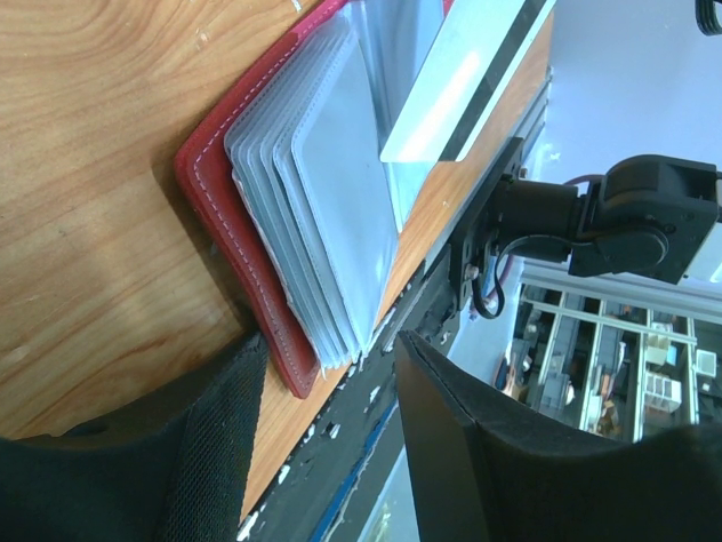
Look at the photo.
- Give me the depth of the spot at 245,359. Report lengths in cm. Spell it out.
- thirteen centimetres
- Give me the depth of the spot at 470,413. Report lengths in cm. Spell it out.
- eight centimetres
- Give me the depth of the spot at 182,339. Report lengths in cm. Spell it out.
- twelve centimetres
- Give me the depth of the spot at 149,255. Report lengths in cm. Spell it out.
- ten centimetres
